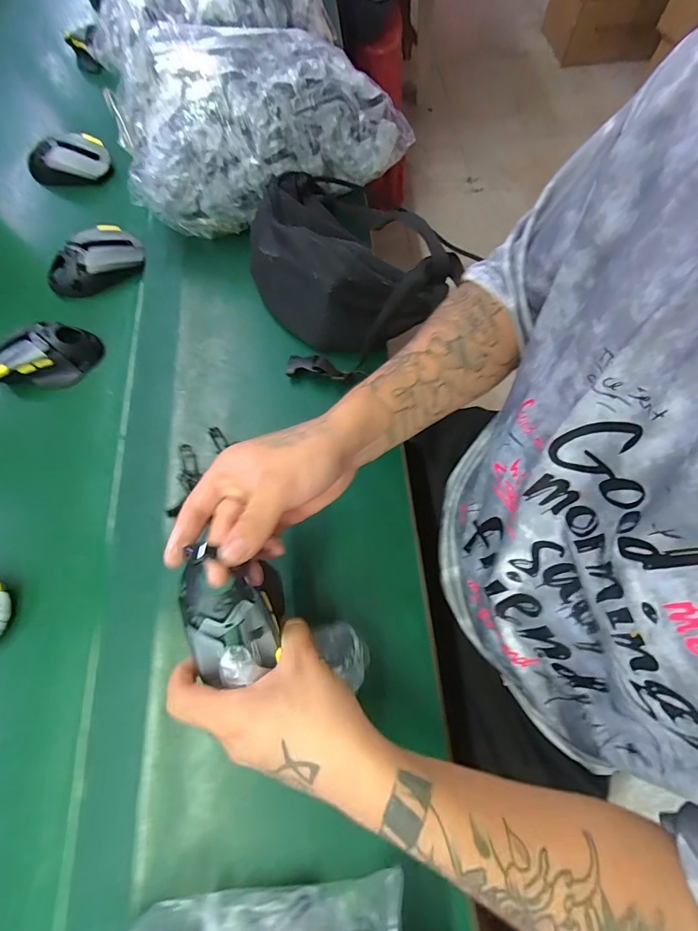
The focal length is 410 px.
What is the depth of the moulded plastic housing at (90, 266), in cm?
50.3
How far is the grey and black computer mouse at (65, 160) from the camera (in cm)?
57.0
